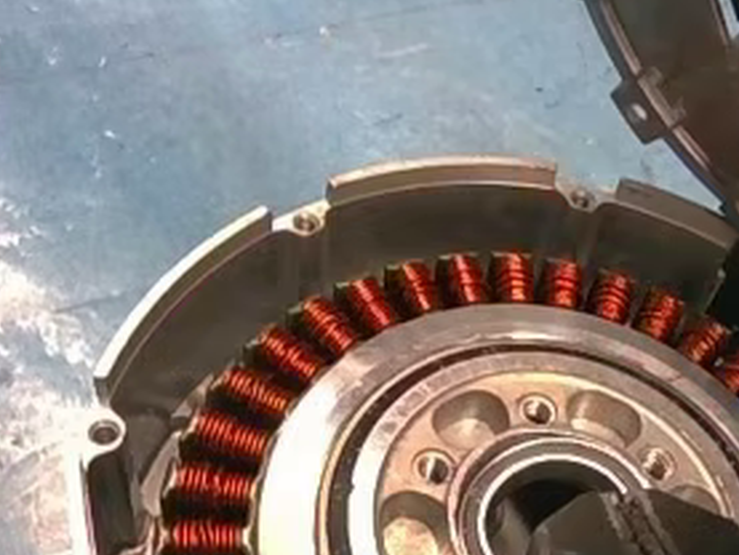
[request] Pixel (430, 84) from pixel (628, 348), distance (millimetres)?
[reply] 87 millimetres
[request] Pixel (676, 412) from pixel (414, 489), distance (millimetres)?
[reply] 32 millimetres
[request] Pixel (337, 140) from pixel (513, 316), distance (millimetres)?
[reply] 69 millimetres
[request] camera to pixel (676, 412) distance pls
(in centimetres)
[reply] Approximately 11.7 centimetres.
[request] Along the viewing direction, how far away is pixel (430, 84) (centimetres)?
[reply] Approximately 19.5 centimetres.
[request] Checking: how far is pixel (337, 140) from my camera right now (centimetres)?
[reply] Somewhere near 18.3 centimetres.
